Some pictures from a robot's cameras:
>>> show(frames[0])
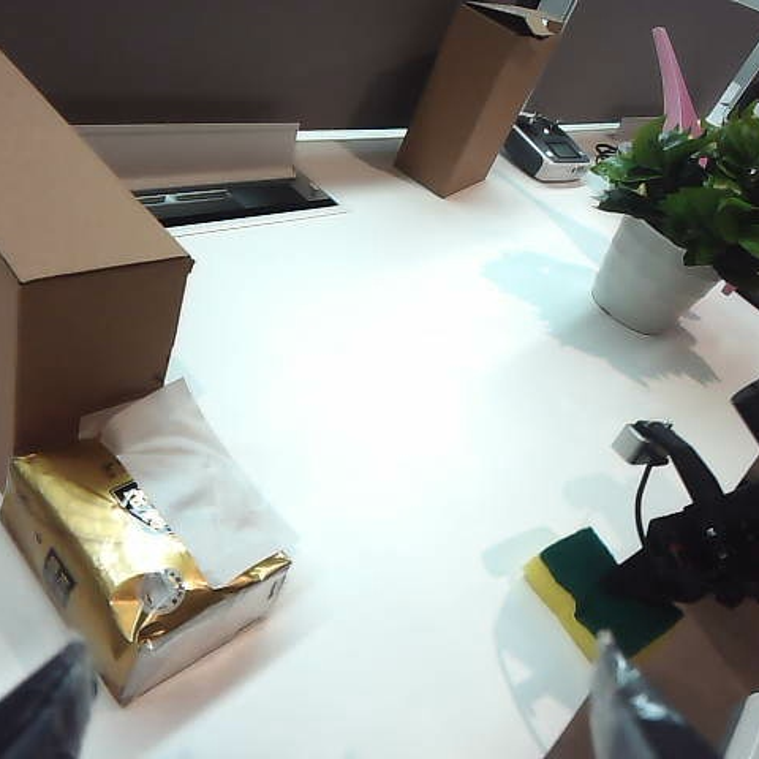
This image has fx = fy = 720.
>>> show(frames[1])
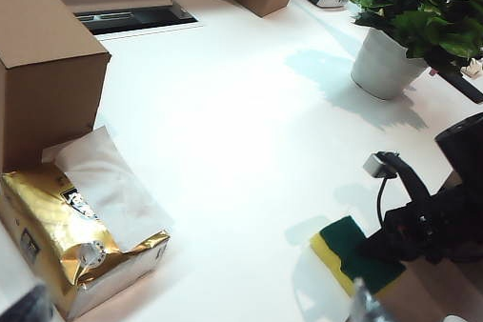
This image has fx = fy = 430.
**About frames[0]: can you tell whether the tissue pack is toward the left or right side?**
Left.

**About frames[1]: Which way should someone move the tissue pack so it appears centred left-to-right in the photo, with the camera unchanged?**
Right.

